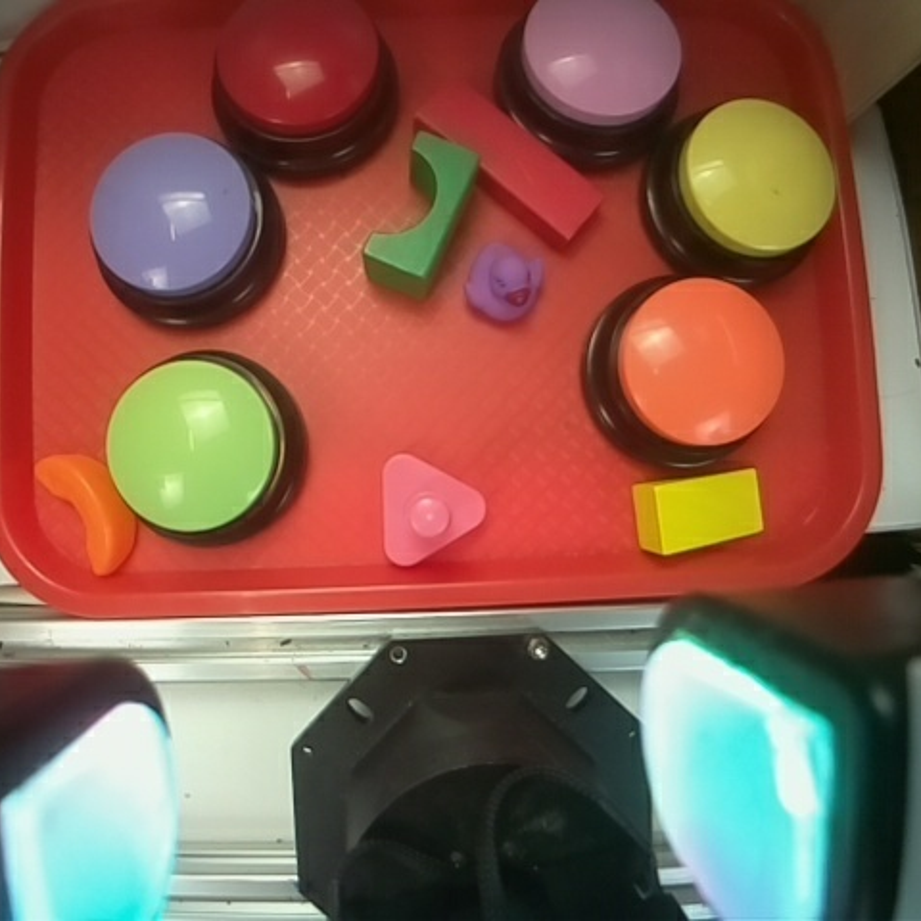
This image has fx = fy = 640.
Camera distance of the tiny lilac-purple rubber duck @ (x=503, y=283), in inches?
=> 11.0 inches
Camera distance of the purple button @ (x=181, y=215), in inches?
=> 10.7 inches
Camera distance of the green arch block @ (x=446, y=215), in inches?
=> 10.8 inches
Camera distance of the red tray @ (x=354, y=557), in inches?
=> 11.8 inches
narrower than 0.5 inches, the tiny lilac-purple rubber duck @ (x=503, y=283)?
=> Nope
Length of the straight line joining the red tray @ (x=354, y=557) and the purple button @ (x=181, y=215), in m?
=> 0.172 meters
